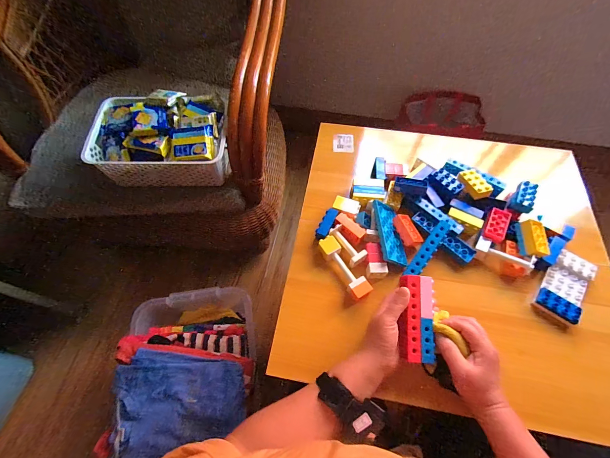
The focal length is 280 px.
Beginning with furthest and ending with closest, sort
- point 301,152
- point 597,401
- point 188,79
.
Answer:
point 301,152
point 188,79
point 597,401

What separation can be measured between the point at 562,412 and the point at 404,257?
41.3 cm

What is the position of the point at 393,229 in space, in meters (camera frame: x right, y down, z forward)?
(0.172, 0.002, 0.563)

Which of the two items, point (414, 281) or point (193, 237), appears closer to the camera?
point (414, 281)

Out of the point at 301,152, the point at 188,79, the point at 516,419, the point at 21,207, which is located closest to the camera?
the point at 516,419

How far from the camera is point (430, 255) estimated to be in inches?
20.17

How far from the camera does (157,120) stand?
64.3cm

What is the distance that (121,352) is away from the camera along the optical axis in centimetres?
60.5

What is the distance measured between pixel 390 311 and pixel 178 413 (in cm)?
48.0

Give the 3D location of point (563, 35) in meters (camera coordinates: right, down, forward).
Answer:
(0.929, -0.697, 1.056)

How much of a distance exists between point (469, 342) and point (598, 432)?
1.103 ft

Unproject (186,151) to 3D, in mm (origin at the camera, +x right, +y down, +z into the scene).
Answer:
(-259, -168, 617)

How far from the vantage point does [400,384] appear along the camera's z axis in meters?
0.435

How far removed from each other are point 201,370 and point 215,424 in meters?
0.106

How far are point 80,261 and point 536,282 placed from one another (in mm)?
1248

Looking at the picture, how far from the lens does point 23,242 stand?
73.8 centimetres

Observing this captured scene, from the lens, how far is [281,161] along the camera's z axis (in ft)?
3.121

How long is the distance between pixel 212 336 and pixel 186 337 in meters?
0.063

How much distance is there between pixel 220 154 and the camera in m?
0.646

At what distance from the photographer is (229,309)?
901 millimetres

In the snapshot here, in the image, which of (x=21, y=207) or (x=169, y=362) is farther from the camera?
(x=21, y=207)

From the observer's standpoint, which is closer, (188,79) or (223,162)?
(223,162)

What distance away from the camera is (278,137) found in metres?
0.994
